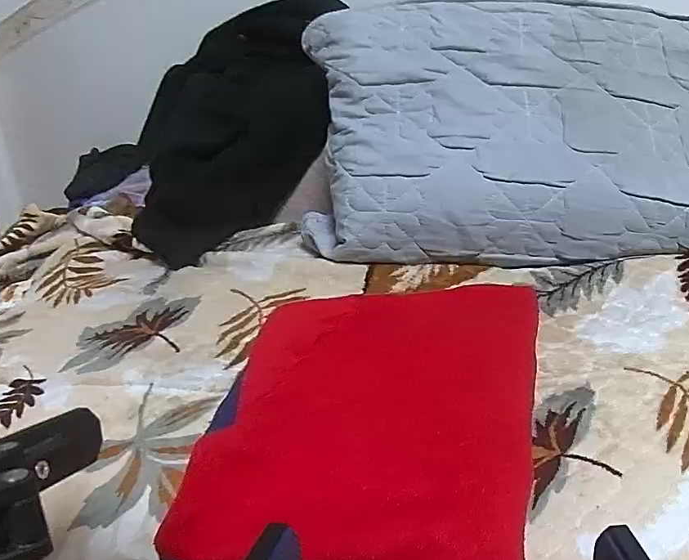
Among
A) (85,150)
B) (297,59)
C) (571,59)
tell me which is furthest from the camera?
(85,150)

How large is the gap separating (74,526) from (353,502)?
0.711ft

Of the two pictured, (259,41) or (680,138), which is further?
(259,41)

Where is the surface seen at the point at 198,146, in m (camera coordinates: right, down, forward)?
(-0.207, -0.191, 0.668)

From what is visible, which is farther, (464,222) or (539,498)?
(464,222)

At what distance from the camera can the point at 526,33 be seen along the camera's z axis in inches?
20.24

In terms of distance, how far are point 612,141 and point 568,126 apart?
0.05 m

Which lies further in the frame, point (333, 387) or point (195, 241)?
point (195, 241)

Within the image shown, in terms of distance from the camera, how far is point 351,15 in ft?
1.91

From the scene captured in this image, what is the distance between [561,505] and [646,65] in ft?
1.66

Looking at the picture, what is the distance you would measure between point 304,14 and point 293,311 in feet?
1.95

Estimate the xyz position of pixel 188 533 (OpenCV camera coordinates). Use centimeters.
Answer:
(-8.7, 12.6, 23.0)

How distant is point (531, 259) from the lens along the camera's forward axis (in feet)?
1.59

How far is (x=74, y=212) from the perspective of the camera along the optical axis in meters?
0.78

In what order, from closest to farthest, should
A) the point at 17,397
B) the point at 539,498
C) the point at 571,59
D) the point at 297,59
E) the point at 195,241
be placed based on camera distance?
the point at 539,498, the point at 17,397, the point at 571,59, the point at 195,241, the point at 297,59

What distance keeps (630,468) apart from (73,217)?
2.788ft

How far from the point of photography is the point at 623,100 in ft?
1.55

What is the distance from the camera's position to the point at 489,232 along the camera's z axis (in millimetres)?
479

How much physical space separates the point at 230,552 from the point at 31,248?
741 millimetres

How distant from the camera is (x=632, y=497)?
24.6cm

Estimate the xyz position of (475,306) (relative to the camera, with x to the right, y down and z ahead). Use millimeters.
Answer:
(101, 19, 382)

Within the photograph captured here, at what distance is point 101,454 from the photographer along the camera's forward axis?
35.4 cm

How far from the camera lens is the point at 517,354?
32.2 centimetres
